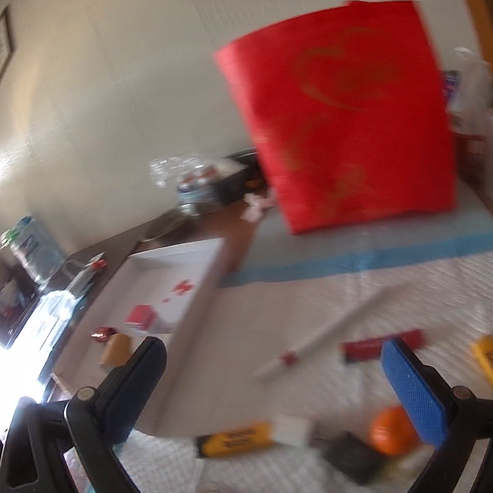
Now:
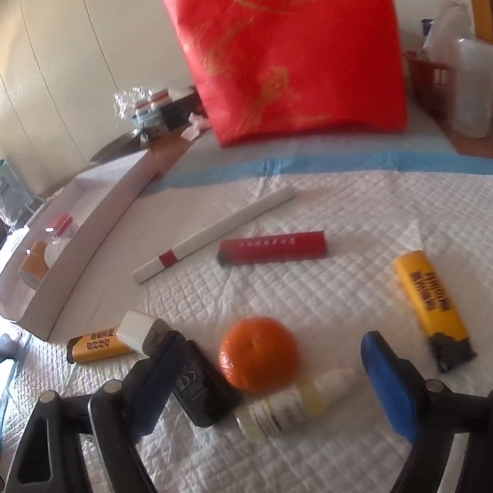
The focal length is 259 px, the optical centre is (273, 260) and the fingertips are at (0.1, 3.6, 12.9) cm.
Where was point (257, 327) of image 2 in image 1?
[403, 414]
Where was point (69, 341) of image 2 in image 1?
[196, 439]
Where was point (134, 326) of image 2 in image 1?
[289, 426]
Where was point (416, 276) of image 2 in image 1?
[489, 354]
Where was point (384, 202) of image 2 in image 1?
[455, 291]
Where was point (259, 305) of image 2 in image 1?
[386, 394]
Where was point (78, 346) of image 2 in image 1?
[211, 444]
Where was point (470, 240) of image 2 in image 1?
out of view
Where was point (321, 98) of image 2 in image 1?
[390, 191]
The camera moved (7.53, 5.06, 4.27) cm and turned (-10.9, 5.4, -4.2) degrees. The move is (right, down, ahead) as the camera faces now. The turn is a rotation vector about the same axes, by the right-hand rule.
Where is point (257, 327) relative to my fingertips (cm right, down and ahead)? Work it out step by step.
In image 1: (403, 414)
Lens distortion: too large to triangulate
Estimated depth ≈ 12.0 cm
Right of the camera = (x - centre x) × depth / focal length = (257 - 273) × 12.0 / 259 = -0.7 cm
Down from the camera = (y - centre y) × depth / focal length = (327 - 260) × 12.0 / 259 = 3.1 cm
From the fingertips = (right, down, depth) - fingertips = (-0.7, 3.1, 12.0) - (0.1, 3.6, 12.9) = (-0.8, -0.5, -0.9) cm
Would the fingertips close on that exact spot? yes
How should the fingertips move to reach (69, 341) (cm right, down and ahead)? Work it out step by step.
In image 1: (196, 439)
Lens distortion: too large to triangulate
Estimated depth ≈ 16.2 cm
Right of the camera ≈ -17.5 cm
Down from the camera ≈ 7.0 cm
From the fingertips = (right, down, depth) - fingertips = (-17.5, 7.0, 16.2) - (0.1, 3.6, 12.9) = (-17.6, 3.4, 3.3) cm
Would the fingertips close on that exact spot? no
